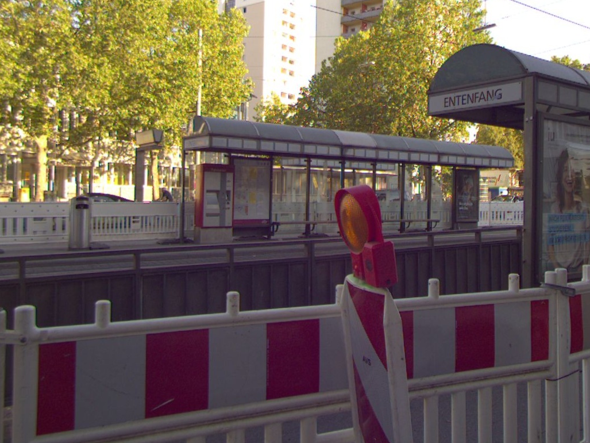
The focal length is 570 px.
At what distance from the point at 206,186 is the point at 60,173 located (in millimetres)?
34023

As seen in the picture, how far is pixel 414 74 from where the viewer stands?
137 ft

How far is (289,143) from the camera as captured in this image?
1458cm

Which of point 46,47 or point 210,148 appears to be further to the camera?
point 46,47

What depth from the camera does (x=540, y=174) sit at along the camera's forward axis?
20.8ft

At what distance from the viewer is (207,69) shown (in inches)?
1600

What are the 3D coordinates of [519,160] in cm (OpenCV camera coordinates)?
(256, -67, 628)

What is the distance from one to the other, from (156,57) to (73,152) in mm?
10034

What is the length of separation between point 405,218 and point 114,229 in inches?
379

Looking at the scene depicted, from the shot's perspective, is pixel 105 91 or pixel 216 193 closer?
pixel 216 193

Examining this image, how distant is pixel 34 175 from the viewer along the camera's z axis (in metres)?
34.8

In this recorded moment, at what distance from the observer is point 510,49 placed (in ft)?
21.2

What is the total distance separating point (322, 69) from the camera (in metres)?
55.2

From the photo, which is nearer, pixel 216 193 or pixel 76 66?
pixel 216 193

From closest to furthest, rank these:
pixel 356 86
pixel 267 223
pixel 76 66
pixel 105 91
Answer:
pixel 267 223
pixel 76 66
pixel 105 91
pixel 356 86

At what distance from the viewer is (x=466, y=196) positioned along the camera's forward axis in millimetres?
20867

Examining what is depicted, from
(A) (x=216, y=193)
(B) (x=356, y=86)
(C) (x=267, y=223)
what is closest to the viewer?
(A) (x=216, y=193)

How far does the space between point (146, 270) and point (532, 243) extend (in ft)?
21.5

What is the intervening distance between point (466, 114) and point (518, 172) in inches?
78.1

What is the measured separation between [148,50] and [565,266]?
107ft

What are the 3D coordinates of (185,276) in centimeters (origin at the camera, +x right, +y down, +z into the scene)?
(-179, 86, 956)

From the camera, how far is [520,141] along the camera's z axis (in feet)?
20.5

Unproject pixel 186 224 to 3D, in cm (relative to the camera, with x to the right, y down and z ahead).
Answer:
(-283, 7, 1511)
